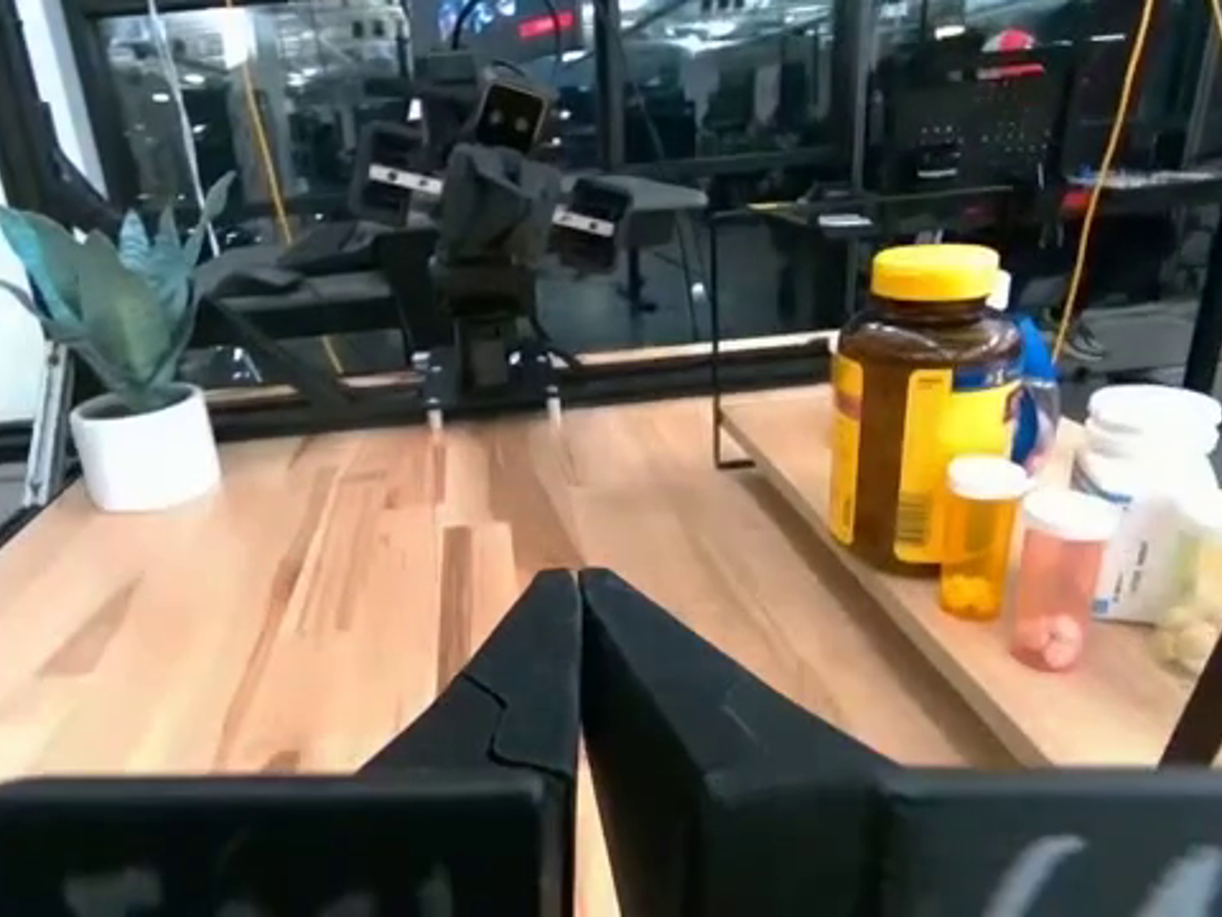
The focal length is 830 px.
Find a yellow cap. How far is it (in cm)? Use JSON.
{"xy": [917, 271], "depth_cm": 32.8}
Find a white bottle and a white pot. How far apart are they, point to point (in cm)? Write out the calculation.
White bottle: pixel (1144, 467), depth ~ 29.9 cm
White pot: pixel (148, 457), depth ~ 60.7 cm
Offset across the image ~ 49.8 cm
Depth offset = 60.7 - 29.9 = 30.8 cm
Total distance = sqrt(offset across the image**2 + depth offset**2) = sqrt(49.8**2 + 30.8**2) = 58.6 cm
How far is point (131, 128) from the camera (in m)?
3.512
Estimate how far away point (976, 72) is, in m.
2.080
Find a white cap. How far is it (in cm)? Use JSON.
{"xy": [1070, 513], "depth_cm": 28.7}
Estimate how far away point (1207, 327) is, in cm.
274.0
